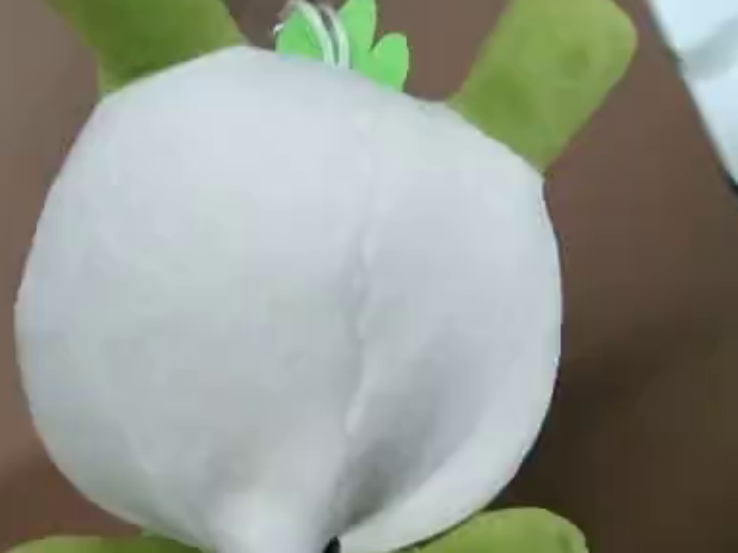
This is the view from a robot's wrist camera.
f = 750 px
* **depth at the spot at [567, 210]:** 45.5cm
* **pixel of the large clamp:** not visible
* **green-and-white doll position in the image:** [293, 289]
